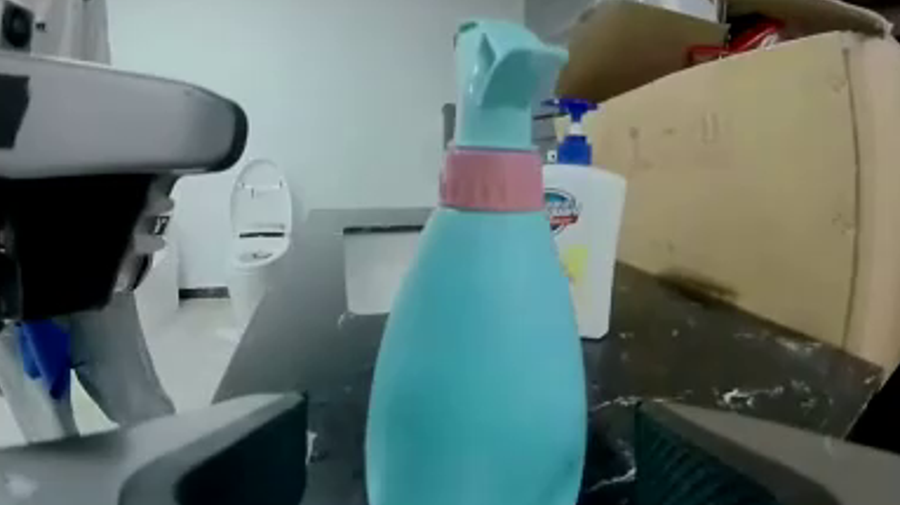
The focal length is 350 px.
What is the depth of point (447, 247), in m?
0.098
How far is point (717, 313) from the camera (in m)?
0.332
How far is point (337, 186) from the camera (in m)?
2.434
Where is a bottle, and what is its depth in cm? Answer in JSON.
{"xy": [480, 384], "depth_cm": 9.0}
